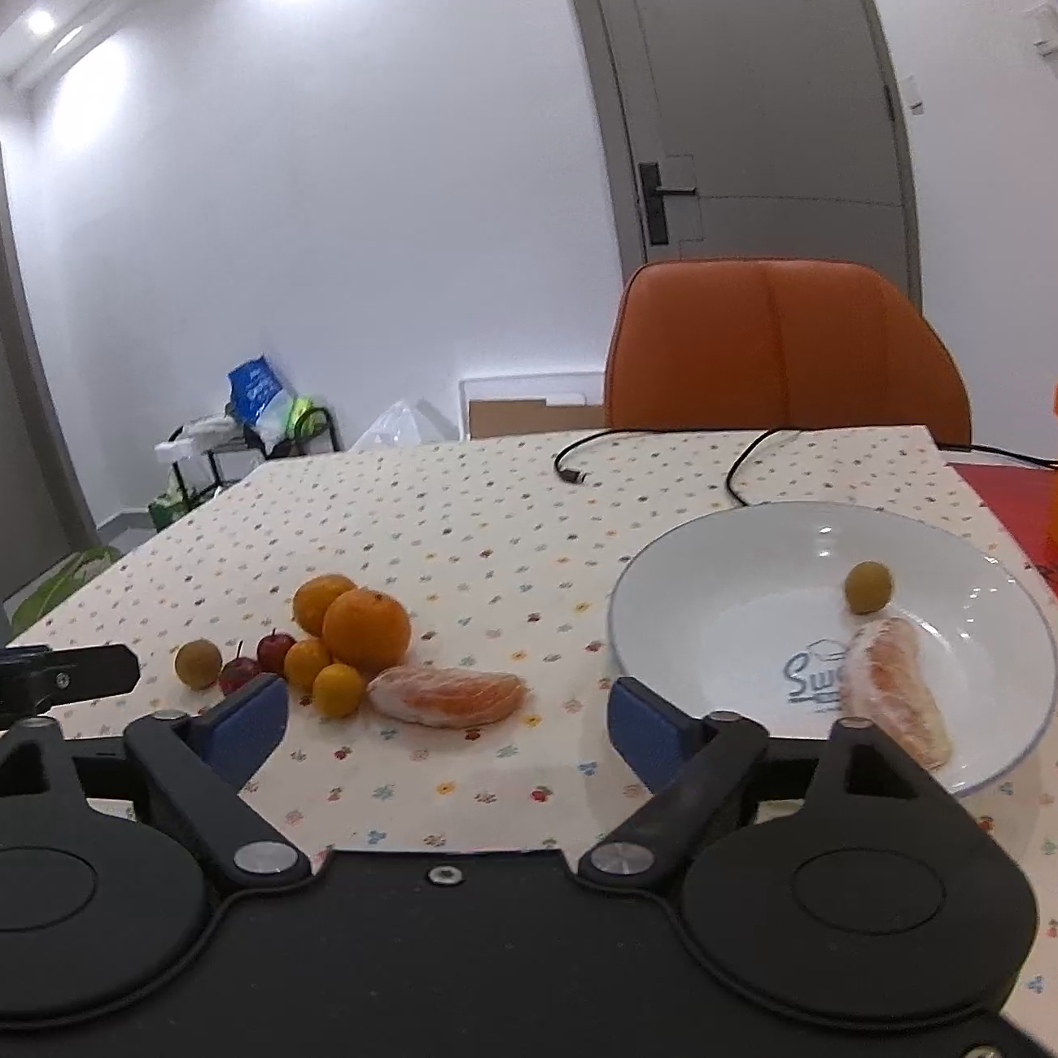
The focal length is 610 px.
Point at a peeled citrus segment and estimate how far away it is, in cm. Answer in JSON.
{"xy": [408, 692], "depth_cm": 25.5}
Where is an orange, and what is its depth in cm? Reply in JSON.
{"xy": [312, 601], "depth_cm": 31.8}
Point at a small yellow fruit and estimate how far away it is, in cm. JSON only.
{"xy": [339, 688], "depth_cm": 26.8}
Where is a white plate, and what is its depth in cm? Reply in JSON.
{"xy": [728, 615], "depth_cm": 27.3}
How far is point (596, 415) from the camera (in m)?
1.681
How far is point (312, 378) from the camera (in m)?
2.029
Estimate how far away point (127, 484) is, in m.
2.629
